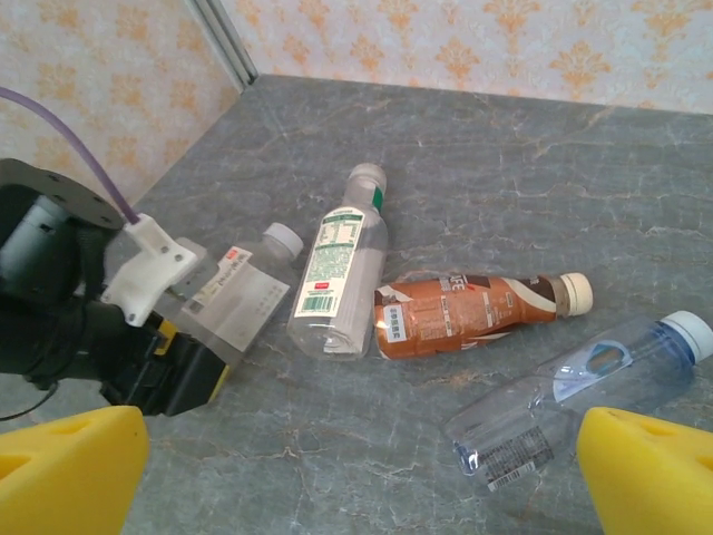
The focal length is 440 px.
### Determine the physical width of the bottle at 330,323. No need to be exact.
6 cm

### Please determine how far apart the tan cap at 577,287 and the bottle at 330,323 are. No need to be exact.
19 cm

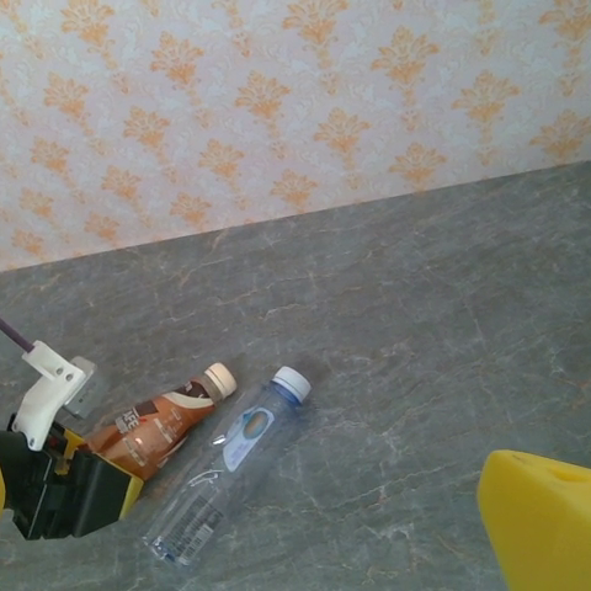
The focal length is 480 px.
### Determine the physical width of the blue-labelled bottle at 256,430. No need to be exact.
5 cm

### Please determine how far apart the white cap at 289,378 and the blue-labelled bottle at 256,430 are. No need to be exact.
6 cm

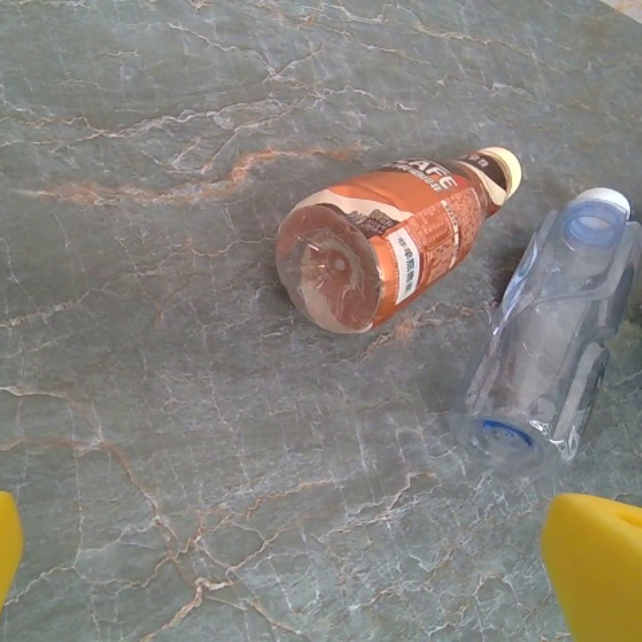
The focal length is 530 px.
### Determine the physical width of the orange bottle at 365,244. No need to be exact.
5 cm

### Please determine how far apart the white cap at 606,195 and the orange bottle at 365,244 are. No need to be exact.
20 cm

